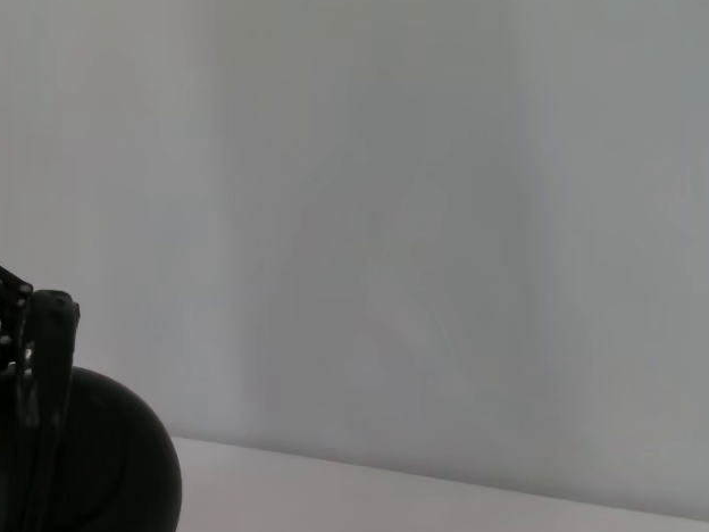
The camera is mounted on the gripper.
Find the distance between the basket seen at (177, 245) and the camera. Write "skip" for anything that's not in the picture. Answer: skip
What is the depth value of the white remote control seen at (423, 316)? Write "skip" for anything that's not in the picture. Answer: skip
Locate the plain wall and estimate the distance from the camera (inches). Write "skip" for anything that's not in the picture. Answer: (444, 221), 18.4 in
